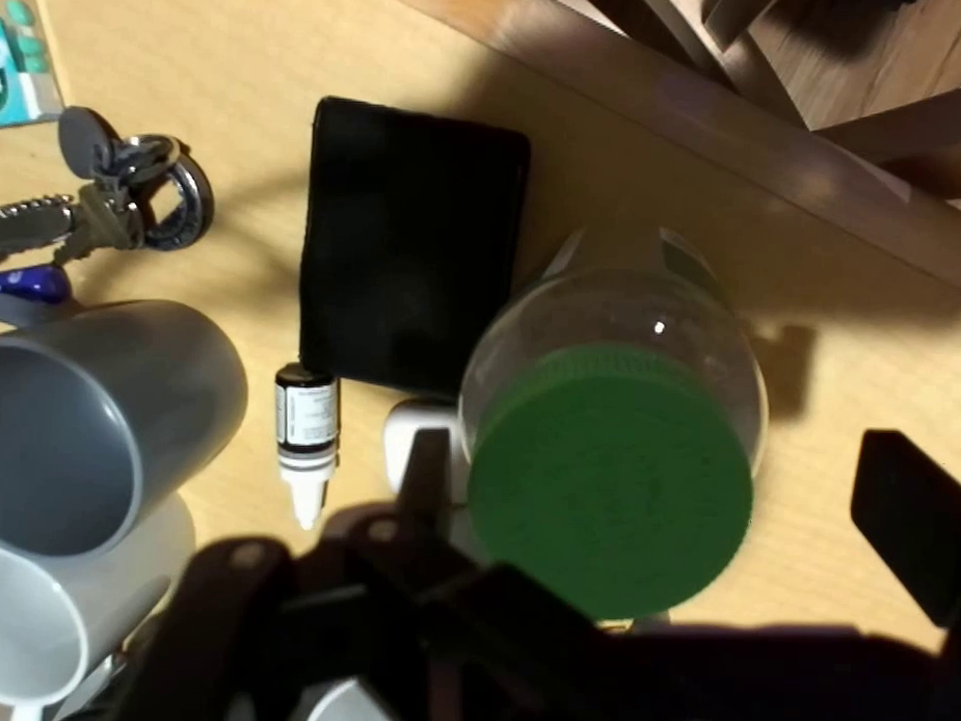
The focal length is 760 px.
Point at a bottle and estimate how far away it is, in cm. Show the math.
Pixel: (305, 388)
Endpoints: (277, 446), (337, 446)
Apparent span = 337 - 277 = 60 px
True span: about 2.5 cm
Depth = focal length * true span / apparent span = 760 * 2.5 / 60 = 31.7 cm
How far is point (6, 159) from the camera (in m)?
0.34
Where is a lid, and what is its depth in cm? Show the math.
Pixel: (610, 474)
Endpoints: (491, 402), (735, 551)
Apparent span = sqrt((735 - 491)^2 + (551 - 402)^2) = 286 px
True span: about 5.9 cm
Depth = focal length * true span / apparent span = 760 * 5.9 / 286 = 15.7 cm
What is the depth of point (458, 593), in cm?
9.4
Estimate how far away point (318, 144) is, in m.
0.29
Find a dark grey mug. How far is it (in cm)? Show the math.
Pixel: (47, 455)
Endpoints: (73, 555), (83, 312)
Apparent span = sqrt((83 - 73)^2 + (555 - 312)^2) = 243 px
True span: about 9.2 cm
Depth = focal length * true span / apparent span = 760 * 9.2 / 243 = 28.8 cm
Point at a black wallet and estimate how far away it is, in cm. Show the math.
Pixel: (416, 185)
Endpoints: (384, 385), (425, 114)
Apparent span = sqrt((425 - 384)^2 + (385 - 114)^2) = 274 px
True span: about 10.8 cm
Depth = focal length * true span / apparent span = 760 * 10.8 / 274 = 30.0 cm
